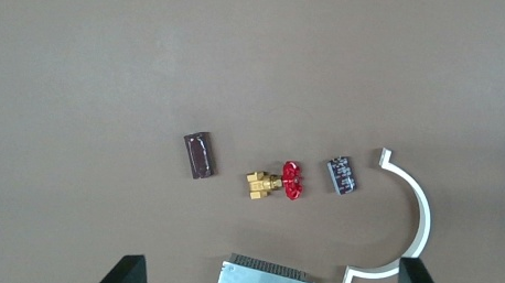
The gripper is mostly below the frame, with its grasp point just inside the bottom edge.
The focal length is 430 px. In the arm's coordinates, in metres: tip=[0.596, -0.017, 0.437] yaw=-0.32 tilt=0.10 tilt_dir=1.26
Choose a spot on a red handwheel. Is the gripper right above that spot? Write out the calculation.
Red handwheel: pixel (291, 170)
Where the gripper would land: (292, 168)
Error right in the image ≈ -0.002 m
Error up in the image ≈ -0.002 m
Image right, in the arm's axes = (cos(yaw), sin(yaw)) = (cos(-0.32), sin(-0.32)) = (0.949, -0.315)
Image up, in the arm's axes = (-sin(yaw), cos(yaw)) = (0.315, 0.949)
Move = error right × image right + error up × image up = -0.002 × (0.949, -0.315) + (-0.002) × (0.315, 0.949) = (-0.003, -0.001) m
Target = tip + move = (0.596, -0.017) + (-0.003, -0.001) = (0.593, -0.018) m
Distance to move = √((-0.003)² + (-0.001)²) = 0.003 m
Lined up (within 0.02 m)? 0.003 < 0.02, so yes
